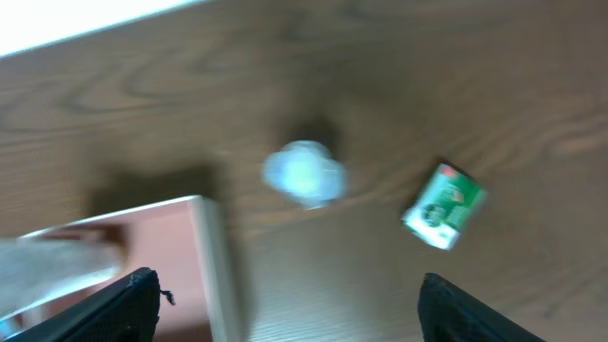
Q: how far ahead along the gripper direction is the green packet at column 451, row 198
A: 26.4 centimetres
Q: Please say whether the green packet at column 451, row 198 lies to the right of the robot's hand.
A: Yes
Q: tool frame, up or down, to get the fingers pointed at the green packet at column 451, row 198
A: Down
